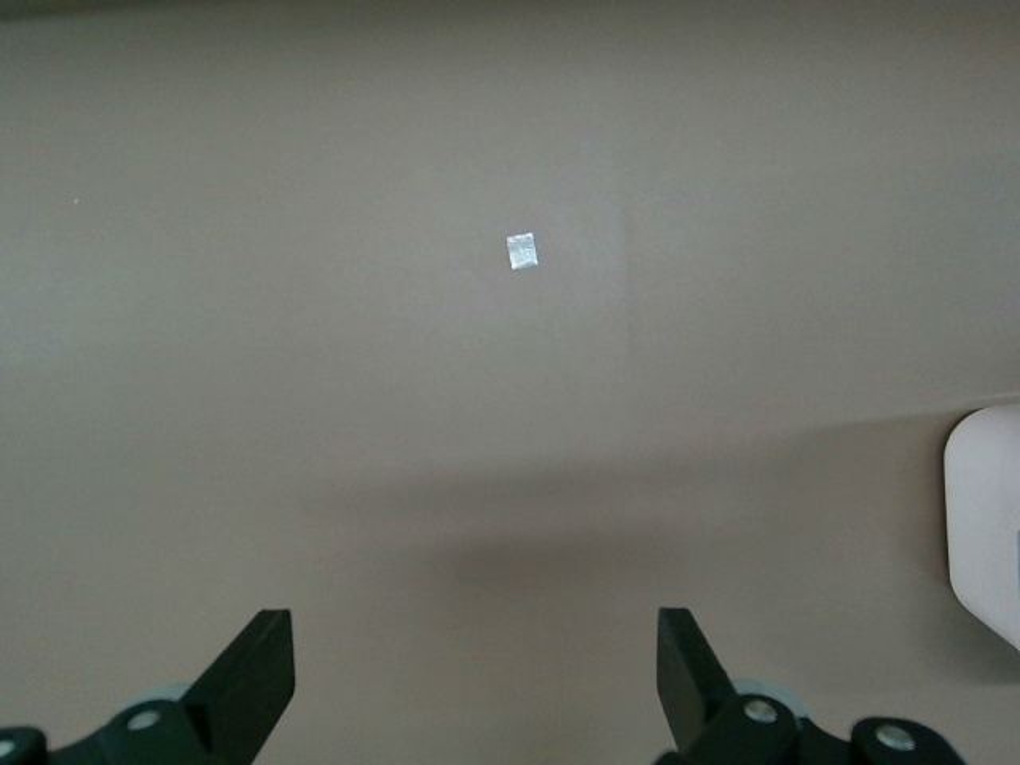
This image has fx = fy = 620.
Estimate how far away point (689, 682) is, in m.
0.121
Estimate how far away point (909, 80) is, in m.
0.522
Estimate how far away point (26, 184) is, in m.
0.560
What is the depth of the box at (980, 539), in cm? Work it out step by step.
Actual size: about 17.6 cm
Endpoints: (980, 408), (980, 620)
Size in pixels = 620 - 408 = 212 px
Distance from the camera = focal length * actual size / size in pixels = 620 * 17.6 / 212 = 51.5 cm
